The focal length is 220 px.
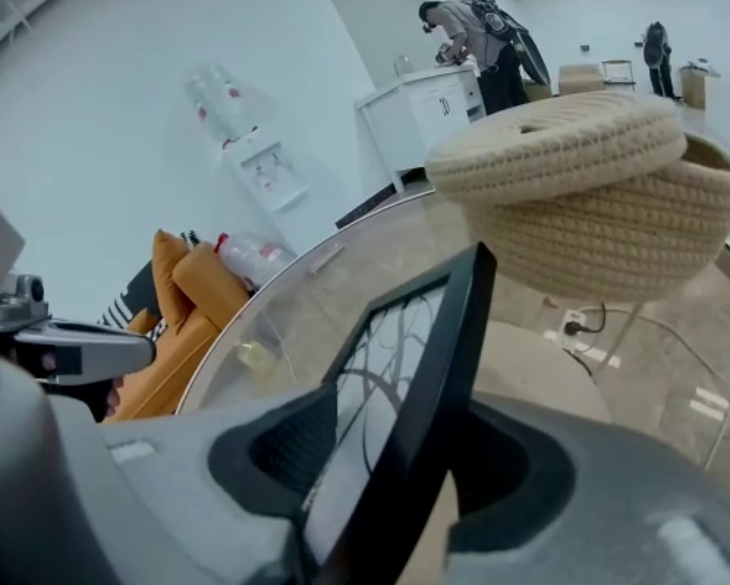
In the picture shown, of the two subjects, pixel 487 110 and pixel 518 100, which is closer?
pixel 518 100

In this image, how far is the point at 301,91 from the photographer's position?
1.129 meters

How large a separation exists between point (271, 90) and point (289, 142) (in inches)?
14.69

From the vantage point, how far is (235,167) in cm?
93.7

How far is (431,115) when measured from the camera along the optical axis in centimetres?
118.8

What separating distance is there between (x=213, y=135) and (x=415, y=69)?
186.3 cm

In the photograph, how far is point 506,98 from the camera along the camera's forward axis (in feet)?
3.947

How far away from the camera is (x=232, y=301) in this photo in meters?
0.843

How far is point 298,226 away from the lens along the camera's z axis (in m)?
1.207

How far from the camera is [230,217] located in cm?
123.8

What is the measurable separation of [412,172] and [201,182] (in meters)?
1.675

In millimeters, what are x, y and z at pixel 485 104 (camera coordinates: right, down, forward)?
(1077, -1713, 1446)

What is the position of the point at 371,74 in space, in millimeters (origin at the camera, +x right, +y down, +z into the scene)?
(11, -1737, 1307)

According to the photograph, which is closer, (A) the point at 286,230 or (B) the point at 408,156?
(A) the point at 286,230

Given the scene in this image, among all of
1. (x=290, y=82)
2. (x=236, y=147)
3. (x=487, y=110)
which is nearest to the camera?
(x=236, y=147)

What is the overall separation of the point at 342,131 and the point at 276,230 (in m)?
0.908

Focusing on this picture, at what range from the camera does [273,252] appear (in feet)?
3.874

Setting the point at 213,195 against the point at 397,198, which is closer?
the point at 213,195

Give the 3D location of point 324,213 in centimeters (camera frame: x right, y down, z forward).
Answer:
(-24.7, -47.1, 127.7)

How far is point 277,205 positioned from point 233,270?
16.82 inches

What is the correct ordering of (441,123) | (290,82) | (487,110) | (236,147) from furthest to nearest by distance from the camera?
(487,110) > (441,123) > (290,82) > (236,147)

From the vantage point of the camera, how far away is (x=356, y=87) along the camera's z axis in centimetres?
128.6

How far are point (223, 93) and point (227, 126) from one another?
181mm
